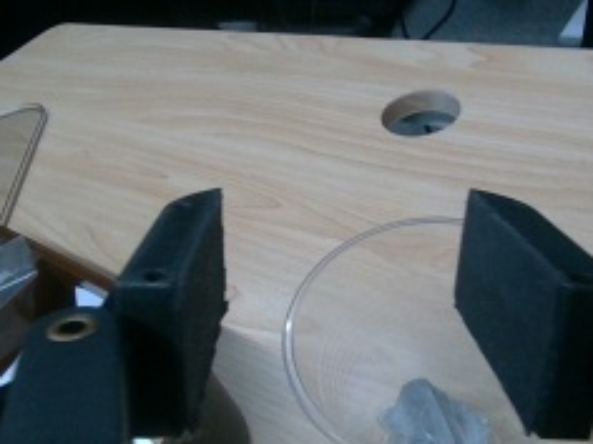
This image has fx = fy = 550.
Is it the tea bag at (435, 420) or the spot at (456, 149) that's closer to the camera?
the tea bag at (435, 420)
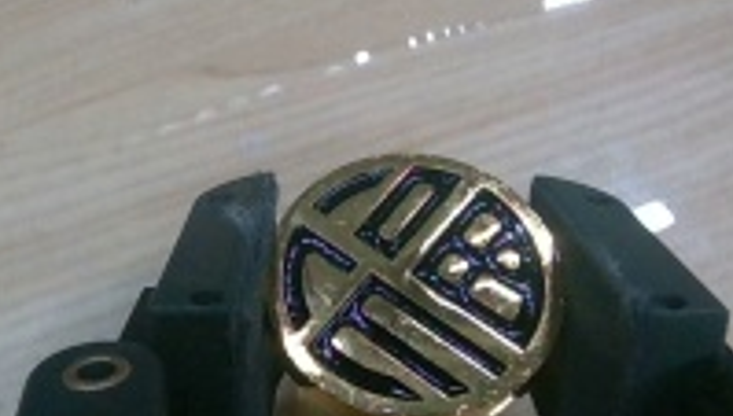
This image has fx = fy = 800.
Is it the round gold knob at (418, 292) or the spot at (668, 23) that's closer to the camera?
the round gold knob at (418, 292)
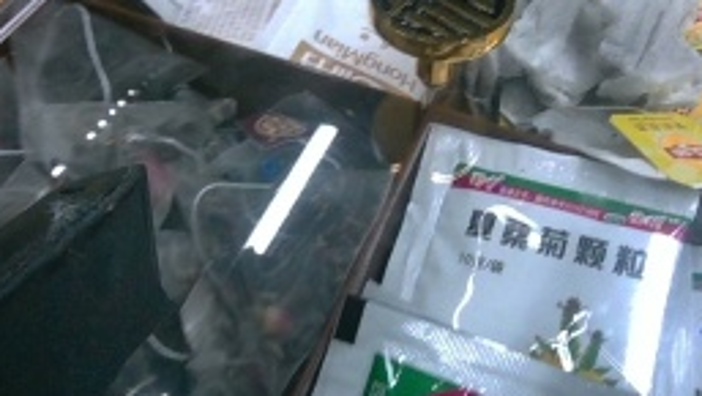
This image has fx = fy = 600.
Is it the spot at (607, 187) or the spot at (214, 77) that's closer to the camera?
the spot at (607, 187)
